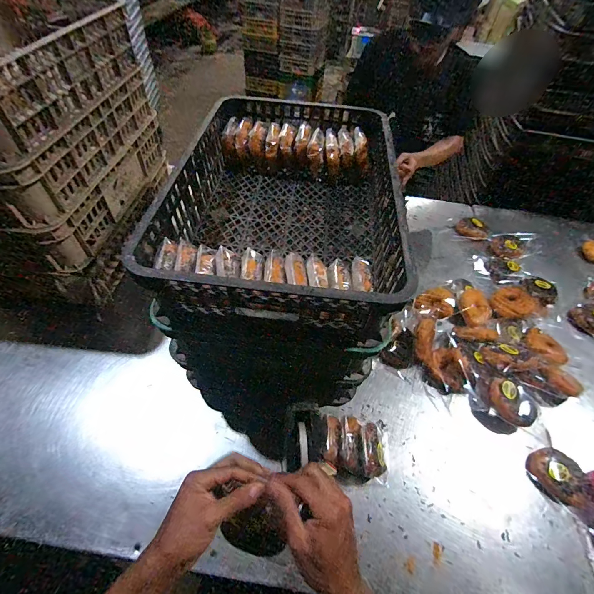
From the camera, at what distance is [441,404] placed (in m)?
0.728

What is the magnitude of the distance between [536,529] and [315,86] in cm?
123.3

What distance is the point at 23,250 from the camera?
680 millimetres

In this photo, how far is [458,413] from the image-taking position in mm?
710

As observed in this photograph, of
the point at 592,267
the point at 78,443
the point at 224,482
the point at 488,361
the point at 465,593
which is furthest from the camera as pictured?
the point at 592,267

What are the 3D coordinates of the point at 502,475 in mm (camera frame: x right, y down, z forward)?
(421, 367, 645)

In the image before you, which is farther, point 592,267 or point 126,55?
point 592,267

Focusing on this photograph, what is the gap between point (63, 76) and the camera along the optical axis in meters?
0.620

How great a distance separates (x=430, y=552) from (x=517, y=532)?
16.5 centimetres

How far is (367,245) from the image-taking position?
66.3 centimetres

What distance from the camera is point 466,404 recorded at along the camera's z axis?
71.5cm

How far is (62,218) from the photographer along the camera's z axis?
66.1cm

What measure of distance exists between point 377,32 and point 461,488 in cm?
119.9

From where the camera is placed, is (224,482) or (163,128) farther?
(163,128)

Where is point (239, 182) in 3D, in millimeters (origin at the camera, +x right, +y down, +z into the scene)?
(-141, -283, 773)

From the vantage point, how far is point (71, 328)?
0.802 m

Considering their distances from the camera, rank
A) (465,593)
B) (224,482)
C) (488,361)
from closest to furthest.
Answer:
(224,482)
(465,593)
(488,361)

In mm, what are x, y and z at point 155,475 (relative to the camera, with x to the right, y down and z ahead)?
(-285, 359, 634)

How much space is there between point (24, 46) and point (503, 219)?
4.647 ft

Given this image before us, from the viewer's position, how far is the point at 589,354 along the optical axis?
0.843 m

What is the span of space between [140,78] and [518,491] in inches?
51.63

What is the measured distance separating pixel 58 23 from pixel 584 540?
4.517 ft
